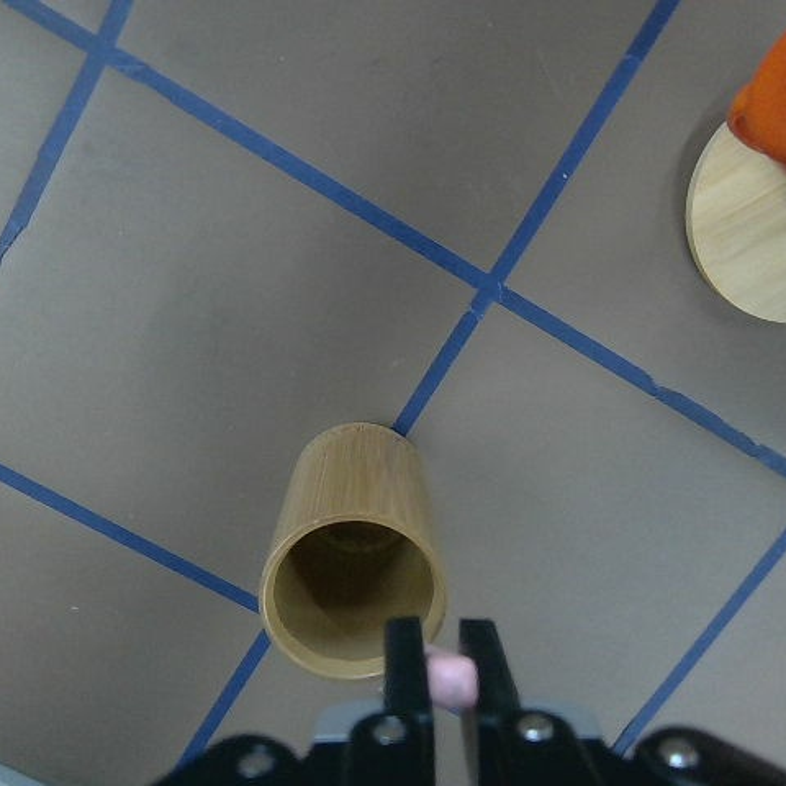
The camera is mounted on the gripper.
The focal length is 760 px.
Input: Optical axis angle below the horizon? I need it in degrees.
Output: About 75°.
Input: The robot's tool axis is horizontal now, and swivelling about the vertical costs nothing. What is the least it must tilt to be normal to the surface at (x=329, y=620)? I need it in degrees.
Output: About 1°.
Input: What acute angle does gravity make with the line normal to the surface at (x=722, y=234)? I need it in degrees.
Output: About 1°.
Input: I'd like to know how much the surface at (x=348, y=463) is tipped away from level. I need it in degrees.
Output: About 89°.
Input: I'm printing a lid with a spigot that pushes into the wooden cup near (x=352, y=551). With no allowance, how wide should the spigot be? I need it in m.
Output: About 0.08 m.
